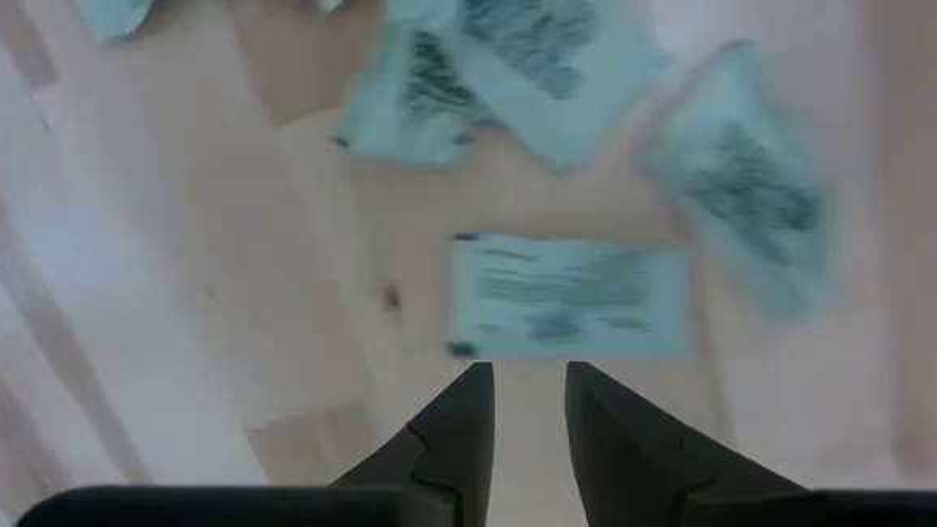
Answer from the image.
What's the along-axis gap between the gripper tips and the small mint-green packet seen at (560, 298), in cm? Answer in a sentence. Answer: The forward offset of the small mint-green packet seen at (560, 298) from the gripper's fingertips along the approach axis is 2.4 centimetres.
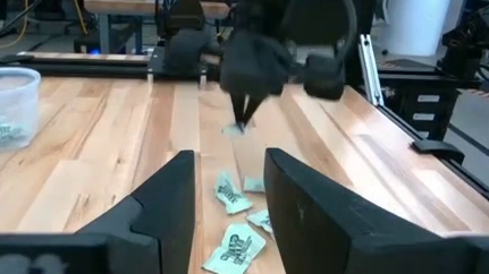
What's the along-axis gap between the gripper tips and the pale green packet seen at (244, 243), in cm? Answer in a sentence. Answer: The forward offset of the pale green packet seen at (244, 243) from the gripper's fingertips along the approach axis is 16.8 centimetres.
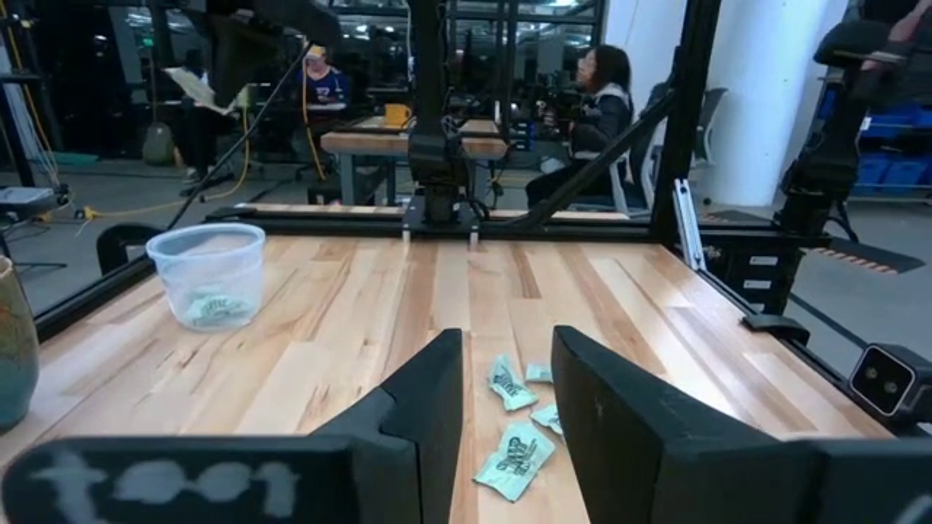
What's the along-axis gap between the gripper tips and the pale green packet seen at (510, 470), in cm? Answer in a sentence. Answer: The forward offset of the pale green packet seen at (510, 470) from the gripper's fingertips along the approach axis is 15.0 centimetres.
